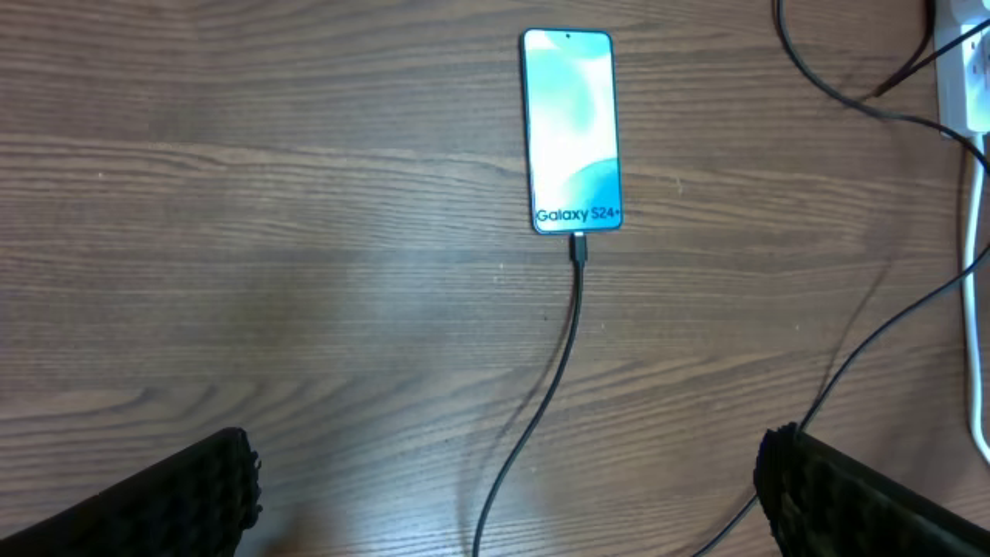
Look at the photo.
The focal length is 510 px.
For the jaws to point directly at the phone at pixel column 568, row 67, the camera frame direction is up.
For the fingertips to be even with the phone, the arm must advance 35.3 cm.
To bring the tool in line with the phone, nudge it right.
